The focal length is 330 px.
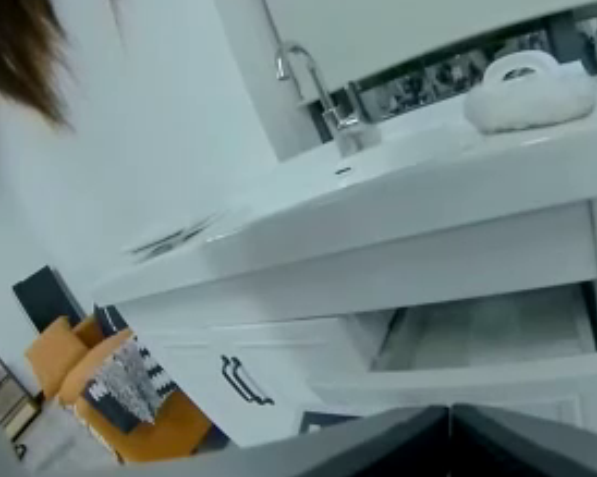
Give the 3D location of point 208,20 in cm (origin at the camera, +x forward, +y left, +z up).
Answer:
(85.9, 28.5, 56.5)

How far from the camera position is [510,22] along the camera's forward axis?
572mm

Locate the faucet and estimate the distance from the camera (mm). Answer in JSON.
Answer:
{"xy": [343, 129], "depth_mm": 698}

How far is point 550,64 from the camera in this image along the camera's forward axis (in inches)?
10.66

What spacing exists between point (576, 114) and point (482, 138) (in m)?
0.128

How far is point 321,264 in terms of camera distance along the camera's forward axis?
35.7 cm

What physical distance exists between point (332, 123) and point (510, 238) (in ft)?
1.786

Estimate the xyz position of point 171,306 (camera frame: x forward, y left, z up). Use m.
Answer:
(0.614, 0.226, -0.114)

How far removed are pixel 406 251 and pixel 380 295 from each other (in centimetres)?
6.7

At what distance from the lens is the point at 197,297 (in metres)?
0.542

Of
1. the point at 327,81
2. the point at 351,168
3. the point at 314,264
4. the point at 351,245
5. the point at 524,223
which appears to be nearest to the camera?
the point at 524,223

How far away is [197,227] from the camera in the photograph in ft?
2.737

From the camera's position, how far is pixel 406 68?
82.8 centimetres

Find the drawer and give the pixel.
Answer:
(484, 334)

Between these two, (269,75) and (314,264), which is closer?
(314,264)

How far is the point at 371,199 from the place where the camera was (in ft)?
0.795

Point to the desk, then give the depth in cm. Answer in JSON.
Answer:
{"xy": [471, 170], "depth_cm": 18.7}

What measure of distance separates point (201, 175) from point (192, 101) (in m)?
0.233

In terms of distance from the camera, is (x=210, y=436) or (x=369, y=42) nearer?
(x=369, y=42)

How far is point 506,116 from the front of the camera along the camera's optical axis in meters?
0.316
